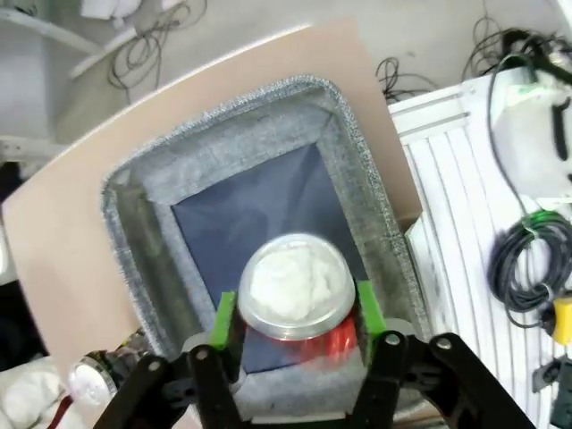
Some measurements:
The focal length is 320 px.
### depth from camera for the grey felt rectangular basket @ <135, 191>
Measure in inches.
That's 11.3 inches.

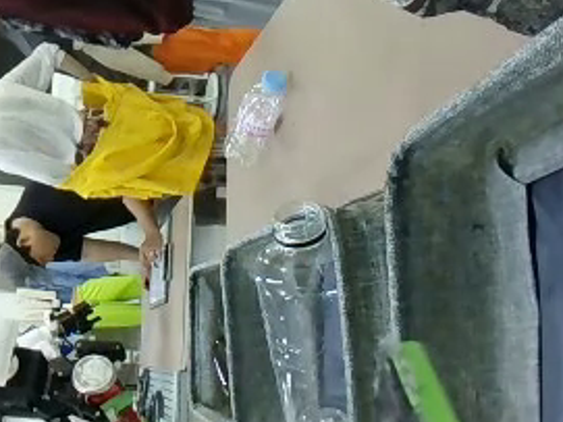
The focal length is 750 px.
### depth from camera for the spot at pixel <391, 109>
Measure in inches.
That's 27.0 inches.

